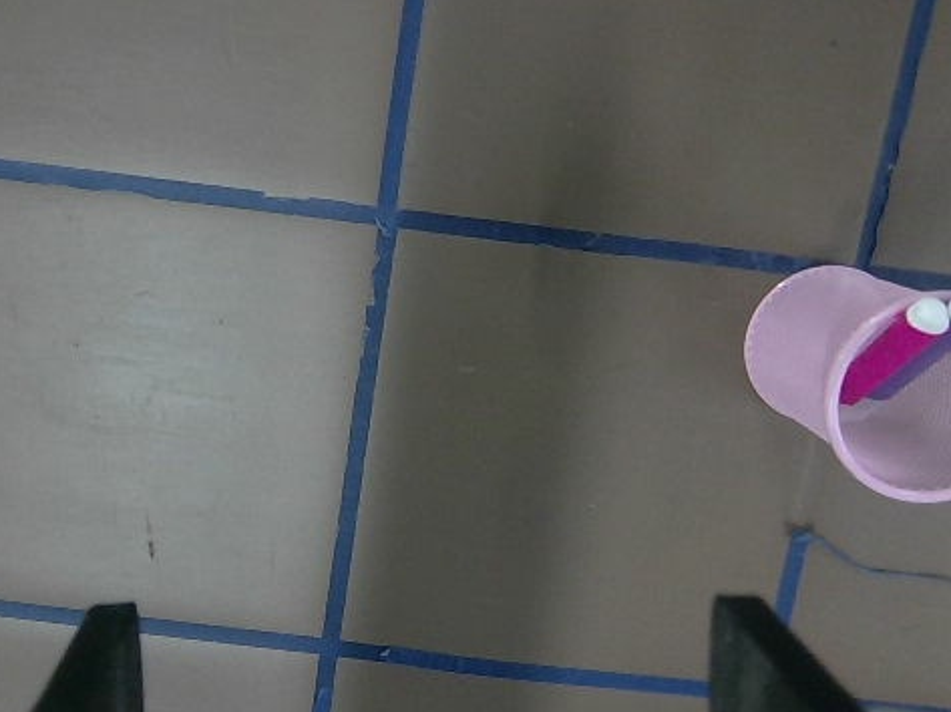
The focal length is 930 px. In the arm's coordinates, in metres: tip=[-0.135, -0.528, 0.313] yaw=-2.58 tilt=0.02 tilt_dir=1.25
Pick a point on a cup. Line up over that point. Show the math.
Cup: at (821, 381)
Where the gripper would land: (383, 317)
Error right in the image ≈ 0.180 m
Error up in the image ≈ -0.016 m
Image right, in the arm's axes = (cos(yaw), sin(yaw)) = (cos(-2.58), sin(-2.58)) = (-0.846, -0.533)
Image up, in the arm's axes = (-sin(yaw), cos(yaw)) = (0.533, -0.846)
Move = error right × image right + error up × image up = 0.180 × (-0.846, -0.533) + (-0.016) × (0.533, -0.846) = (-0.161, -0.082) m
New position = tip + move = (-0.135, -0.528) + (-0.161, -0.082) = (-0.296, -0.610) m
Distance to move = √((-0.161)² + (-0.082)²) = 0.181 m
Lined up before moving (within 0.02 m)? 0.181 ≥ 0.02, so no
